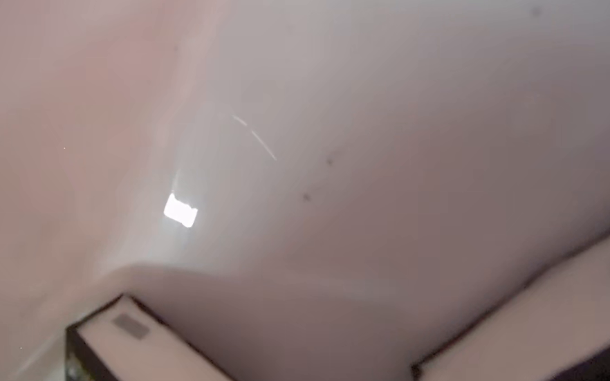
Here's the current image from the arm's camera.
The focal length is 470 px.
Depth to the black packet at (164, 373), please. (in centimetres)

8.5 centimetres

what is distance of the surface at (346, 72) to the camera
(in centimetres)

8.5 centimetres

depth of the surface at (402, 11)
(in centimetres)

8.1 centimetres

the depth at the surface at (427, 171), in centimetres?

9.0 centimetres

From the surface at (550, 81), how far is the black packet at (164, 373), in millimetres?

79 millimetres

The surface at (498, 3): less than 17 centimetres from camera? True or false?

true

